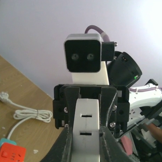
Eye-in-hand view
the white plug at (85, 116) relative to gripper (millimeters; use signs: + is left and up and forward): (0, 13, 4)
